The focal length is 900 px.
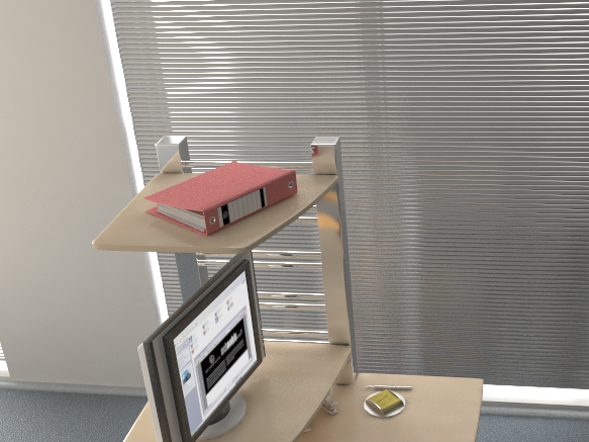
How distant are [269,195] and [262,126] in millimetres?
1237

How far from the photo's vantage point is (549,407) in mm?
3781

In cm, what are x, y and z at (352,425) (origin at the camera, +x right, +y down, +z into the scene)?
(18, 62, 272)

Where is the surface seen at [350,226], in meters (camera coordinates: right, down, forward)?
(0.23, 0.02, 3.70)

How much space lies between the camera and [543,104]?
10.8 ft

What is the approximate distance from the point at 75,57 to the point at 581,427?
2555mm

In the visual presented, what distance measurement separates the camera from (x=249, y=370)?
8.62 ft

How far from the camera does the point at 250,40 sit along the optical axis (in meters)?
3.46

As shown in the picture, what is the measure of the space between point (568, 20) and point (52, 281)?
8.08 feet

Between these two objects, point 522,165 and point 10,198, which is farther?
point 10,198

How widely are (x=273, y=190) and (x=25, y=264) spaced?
2.03 metres

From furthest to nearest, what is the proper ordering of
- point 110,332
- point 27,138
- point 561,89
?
point 110,332 → point 27,138 → point 561,89

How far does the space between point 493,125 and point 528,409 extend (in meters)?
1.28

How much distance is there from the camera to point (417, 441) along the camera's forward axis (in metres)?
2.62

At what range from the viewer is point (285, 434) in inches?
97.1

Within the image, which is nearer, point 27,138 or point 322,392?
point 322,392

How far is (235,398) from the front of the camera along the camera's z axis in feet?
8.60

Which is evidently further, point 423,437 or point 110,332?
point 110,332

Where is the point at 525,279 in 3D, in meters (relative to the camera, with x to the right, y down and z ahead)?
(0.95, 0.24, 3.62)

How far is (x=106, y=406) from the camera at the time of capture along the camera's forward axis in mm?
4191

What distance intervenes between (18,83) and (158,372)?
1.89m

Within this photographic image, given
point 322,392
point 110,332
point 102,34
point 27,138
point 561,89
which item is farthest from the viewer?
point 110,332

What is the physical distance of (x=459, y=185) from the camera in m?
3.51
